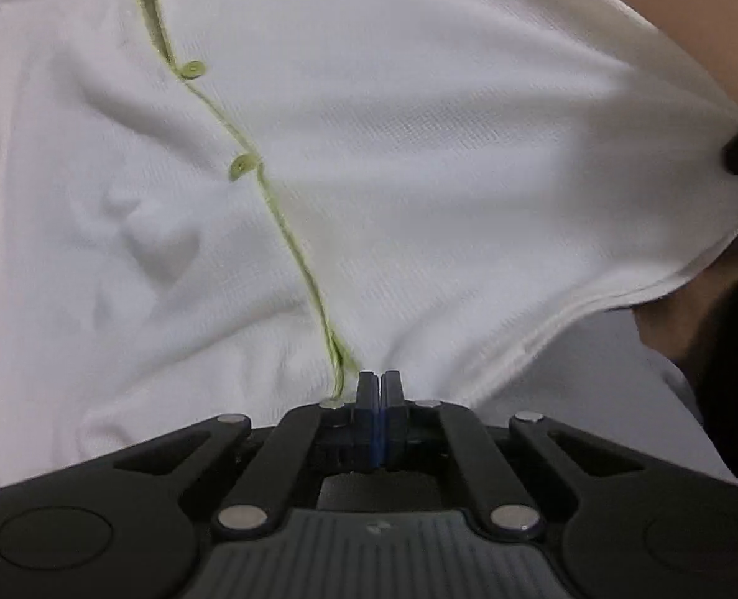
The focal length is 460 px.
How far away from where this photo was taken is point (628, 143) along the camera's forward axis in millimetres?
217

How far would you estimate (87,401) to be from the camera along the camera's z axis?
21.6 cm

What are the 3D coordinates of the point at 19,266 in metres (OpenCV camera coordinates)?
(-0.230, -0.021, 0.238)

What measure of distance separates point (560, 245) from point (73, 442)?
0.283m

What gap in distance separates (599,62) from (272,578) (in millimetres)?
301

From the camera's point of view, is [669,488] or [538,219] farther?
[538,219]

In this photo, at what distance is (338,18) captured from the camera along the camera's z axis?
0.252m

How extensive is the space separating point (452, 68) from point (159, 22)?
8.38 inches

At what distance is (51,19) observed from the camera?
0.286m

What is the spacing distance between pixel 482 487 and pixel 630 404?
0.473 ft

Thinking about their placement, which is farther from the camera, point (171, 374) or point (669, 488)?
point (171, 374)

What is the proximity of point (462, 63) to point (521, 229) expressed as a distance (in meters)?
0.108

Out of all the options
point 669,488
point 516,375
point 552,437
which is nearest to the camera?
point 669,488

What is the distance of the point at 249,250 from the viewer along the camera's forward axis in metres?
0.222

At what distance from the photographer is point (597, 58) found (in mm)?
233

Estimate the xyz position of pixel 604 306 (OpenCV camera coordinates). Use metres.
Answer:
(0.114, 0.004, 0.203)

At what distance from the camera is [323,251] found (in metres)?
0.220

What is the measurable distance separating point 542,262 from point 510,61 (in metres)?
0.126

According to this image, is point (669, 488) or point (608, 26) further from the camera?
point (608, 26)

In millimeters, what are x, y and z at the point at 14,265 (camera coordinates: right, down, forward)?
(-236, -22, 238)

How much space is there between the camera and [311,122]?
236 millimetres

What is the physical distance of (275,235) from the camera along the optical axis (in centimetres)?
22.2

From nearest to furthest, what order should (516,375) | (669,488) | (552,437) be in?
1. (669,488)
2. (552,437)
3. (516,375)
